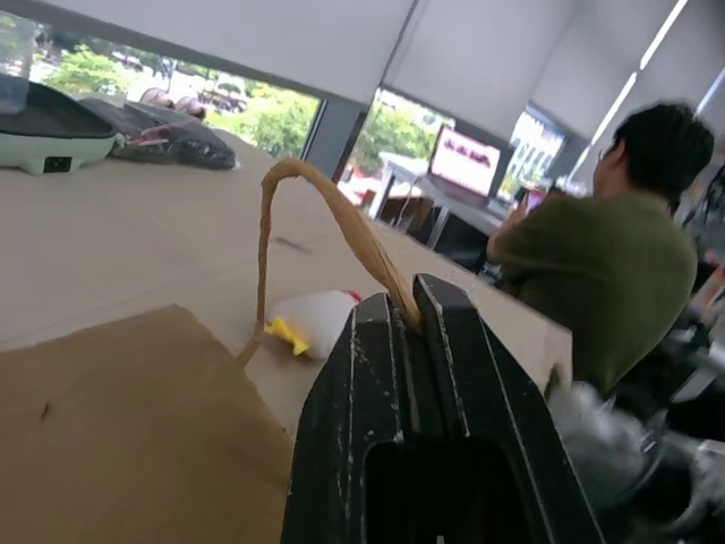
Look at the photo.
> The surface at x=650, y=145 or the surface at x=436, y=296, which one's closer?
The surface at x=436, y=296
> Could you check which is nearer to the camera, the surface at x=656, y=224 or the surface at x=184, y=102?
The surface at x=656, y=224
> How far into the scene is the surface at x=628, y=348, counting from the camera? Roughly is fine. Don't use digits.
Ninety-two centimetres
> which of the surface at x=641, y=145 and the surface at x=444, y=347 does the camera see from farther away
The surface at x=641, y=145
